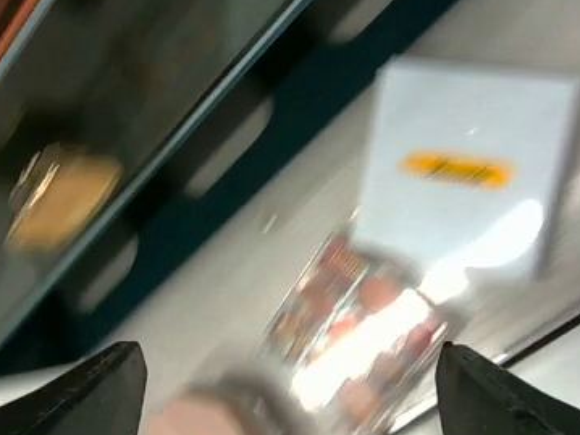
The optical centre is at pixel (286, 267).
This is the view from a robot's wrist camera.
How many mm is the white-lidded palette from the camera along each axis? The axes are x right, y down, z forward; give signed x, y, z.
(75, -39, 255)
